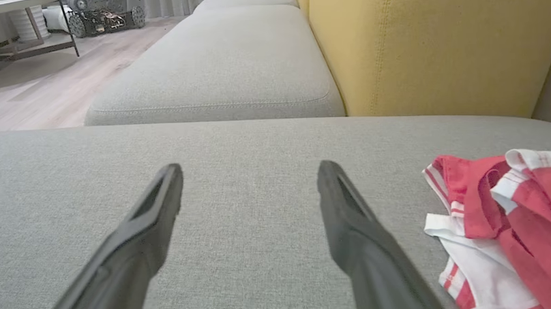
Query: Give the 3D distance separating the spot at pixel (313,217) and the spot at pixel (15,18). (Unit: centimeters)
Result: 358.1
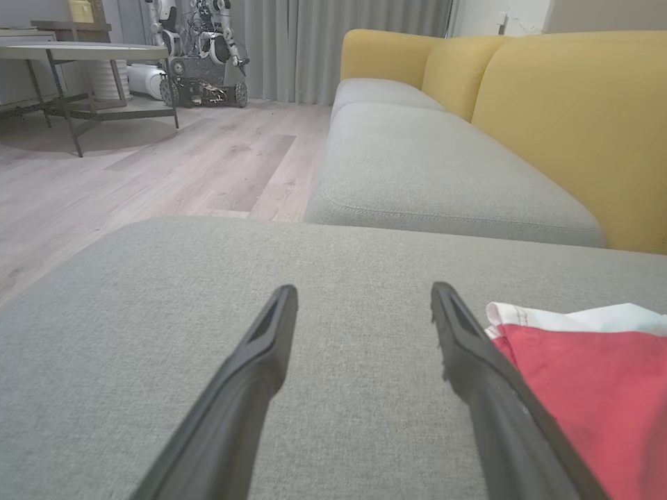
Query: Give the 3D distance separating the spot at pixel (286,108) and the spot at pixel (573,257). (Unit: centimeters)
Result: 315.4
